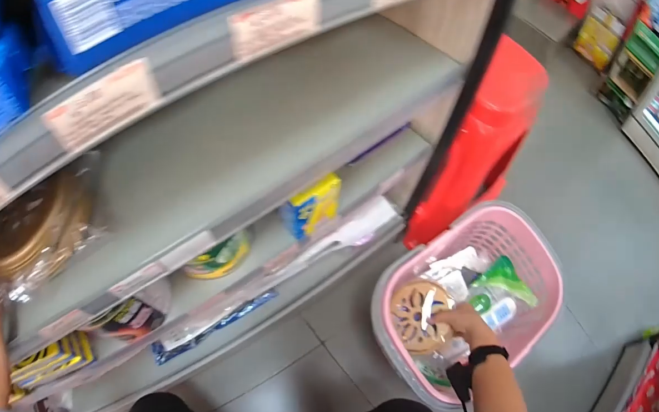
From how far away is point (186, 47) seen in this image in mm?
144

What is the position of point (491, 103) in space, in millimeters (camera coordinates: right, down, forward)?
(293, -171, 539)

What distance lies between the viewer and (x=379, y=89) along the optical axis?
0.397m

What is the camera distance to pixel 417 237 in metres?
0.833

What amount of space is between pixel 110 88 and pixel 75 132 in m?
0.029

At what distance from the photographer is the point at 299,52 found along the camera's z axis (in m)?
0.420

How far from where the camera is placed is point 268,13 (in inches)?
6.30

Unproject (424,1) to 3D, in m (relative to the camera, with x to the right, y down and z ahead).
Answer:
(0.144, -0.280, 0.405)

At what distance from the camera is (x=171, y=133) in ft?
1.092

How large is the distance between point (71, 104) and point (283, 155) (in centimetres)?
24.0

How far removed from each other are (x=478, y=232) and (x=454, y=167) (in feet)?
0.698

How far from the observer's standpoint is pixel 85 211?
27.0 cm

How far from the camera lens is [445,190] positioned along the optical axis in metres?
0.696

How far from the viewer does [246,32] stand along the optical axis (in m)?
0.161

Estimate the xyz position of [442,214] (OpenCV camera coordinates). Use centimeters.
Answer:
(26.0, 2.3, 75.6)
